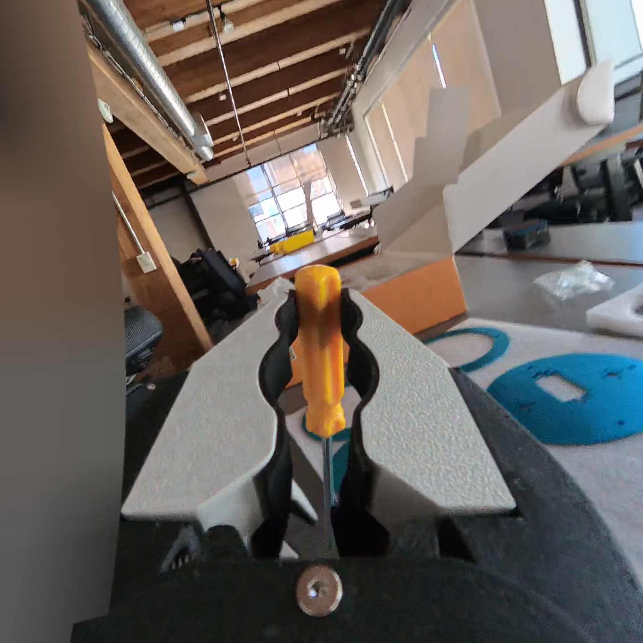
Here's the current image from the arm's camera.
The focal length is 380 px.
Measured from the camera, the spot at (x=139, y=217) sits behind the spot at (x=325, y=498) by two hundred thirty-nine centimetres.
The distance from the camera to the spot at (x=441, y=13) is four hundred ninety-four centimetres.
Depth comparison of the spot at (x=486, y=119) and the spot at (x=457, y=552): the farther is the spot at (x=486, y=119).
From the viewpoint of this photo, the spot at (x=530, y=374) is thirty-two centimetres away.
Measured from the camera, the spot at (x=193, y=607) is five centimetres away.
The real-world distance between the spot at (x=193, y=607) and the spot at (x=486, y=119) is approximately five hundred ninety-four centimetres.
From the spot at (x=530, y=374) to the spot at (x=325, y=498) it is twenty-one centimetres.
